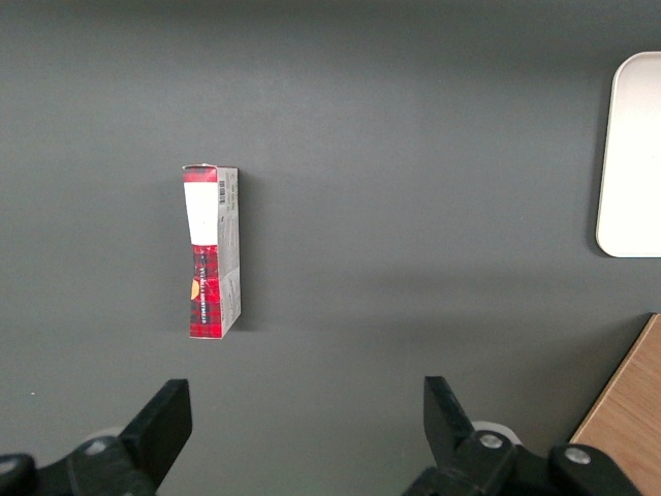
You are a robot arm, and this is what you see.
Estimate depth: the surface at <199, 252>. No need to be exact.
46 cm
Estimate depth: the surface at <512, 476>. No need to be exact.
9 cm
Estimate depth: the surface at <548, 237>. No need to be exact.
55 cm
Estimate depth: the surface at <392, 140>. No need to be exact.
53 cm
